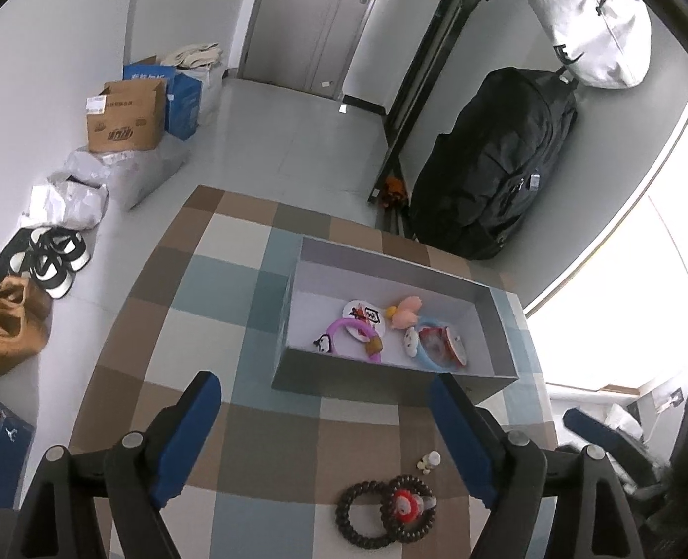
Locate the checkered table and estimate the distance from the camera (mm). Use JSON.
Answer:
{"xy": [205, 317], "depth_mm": 218}

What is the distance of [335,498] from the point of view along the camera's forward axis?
0.163 meters

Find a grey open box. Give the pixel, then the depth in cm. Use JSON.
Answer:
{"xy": [392, 379], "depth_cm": 18.6}

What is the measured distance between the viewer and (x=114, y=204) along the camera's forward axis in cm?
77.3

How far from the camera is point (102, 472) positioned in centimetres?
4.6

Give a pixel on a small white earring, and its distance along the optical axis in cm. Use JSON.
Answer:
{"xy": [428, 460], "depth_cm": 19.1}

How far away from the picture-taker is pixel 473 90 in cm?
80.4

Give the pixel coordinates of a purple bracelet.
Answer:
[354, 330]

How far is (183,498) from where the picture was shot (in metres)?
0.128

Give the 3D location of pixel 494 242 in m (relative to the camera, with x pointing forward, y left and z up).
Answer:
(0.506, -0.276, 0.070)

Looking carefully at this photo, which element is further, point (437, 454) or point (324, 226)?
point (324, 226)

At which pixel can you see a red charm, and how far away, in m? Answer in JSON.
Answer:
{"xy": [406, 502], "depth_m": 0.154}

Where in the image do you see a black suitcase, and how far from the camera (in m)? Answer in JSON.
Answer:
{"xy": [496, 160], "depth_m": 0.444}

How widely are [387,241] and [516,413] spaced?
24.6 centimetres

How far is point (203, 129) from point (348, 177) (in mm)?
749

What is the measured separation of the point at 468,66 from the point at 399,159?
2.092 feet

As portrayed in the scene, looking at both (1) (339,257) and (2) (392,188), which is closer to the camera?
(1) (339,257)

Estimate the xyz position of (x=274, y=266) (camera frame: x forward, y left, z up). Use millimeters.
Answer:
(277, 64, 12)

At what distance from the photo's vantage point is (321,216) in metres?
0.352

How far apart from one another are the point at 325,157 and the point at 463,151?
39.30 inches

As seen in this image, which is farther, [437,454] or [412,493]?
[437,454]

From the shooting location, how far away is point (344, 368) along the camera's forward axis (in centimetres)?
17.6

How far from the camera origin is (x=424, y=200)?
0.636 m
